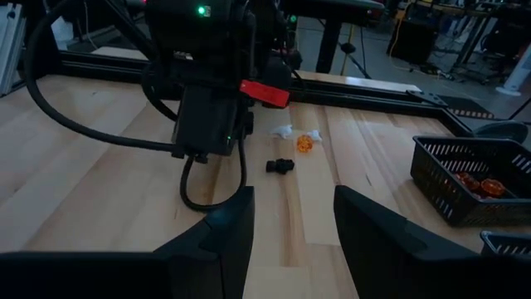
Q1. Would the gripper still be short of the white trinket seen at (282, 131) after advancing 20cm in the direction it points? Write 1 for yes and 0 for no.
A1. 1

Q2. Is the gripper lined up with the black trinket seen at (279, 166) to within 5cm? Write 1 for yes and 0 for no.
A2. 0

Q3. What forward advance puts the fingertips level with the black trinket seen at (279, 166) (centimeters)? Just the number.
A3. 20.1

